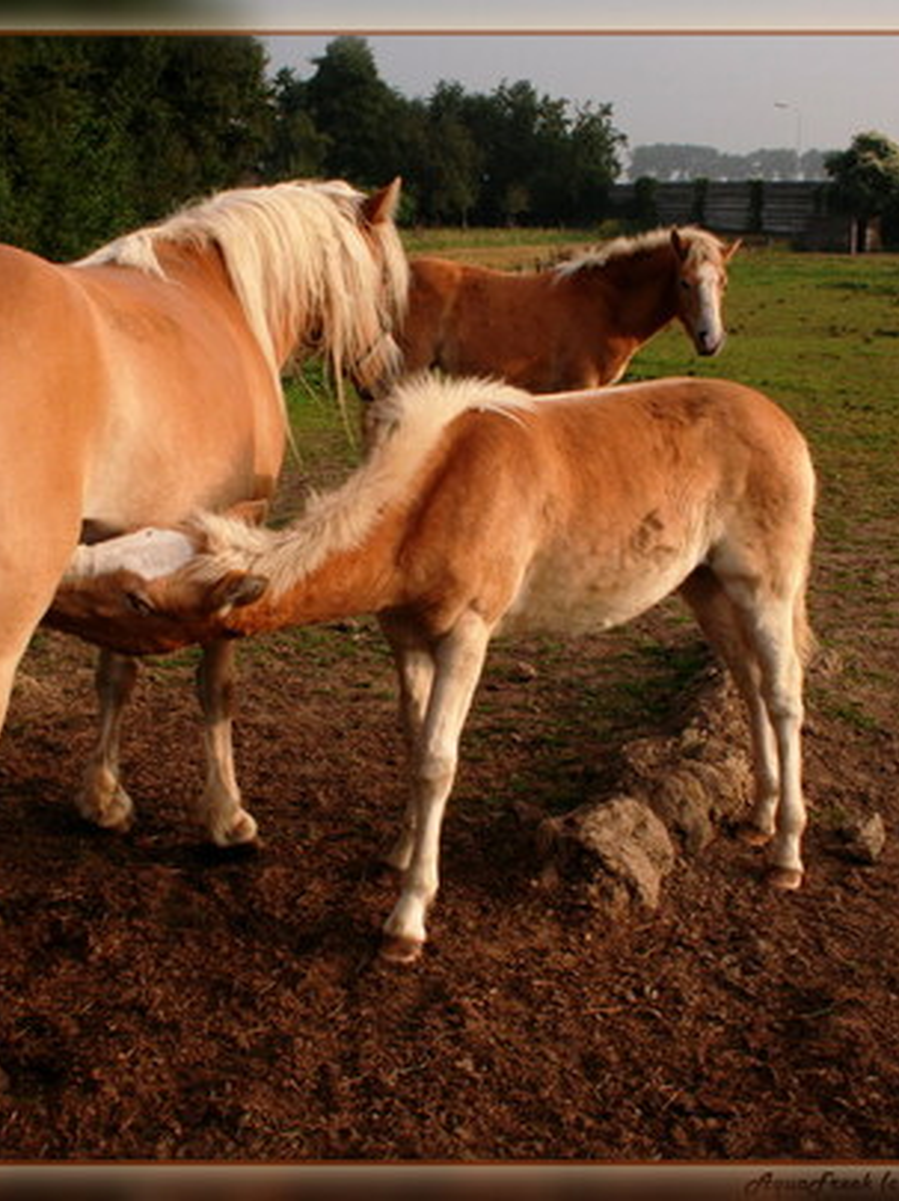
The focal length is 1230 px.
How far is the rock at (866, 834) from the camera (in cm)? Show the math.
Opposite edges: (867, 812), (867, 864)
True span ≈ 20.1 cm
Span in pixels = 864 − 812 = 52 px
Distance = focal length × true span / span in pixels = 1230 × 20.1 / 52 = 475.4 cm
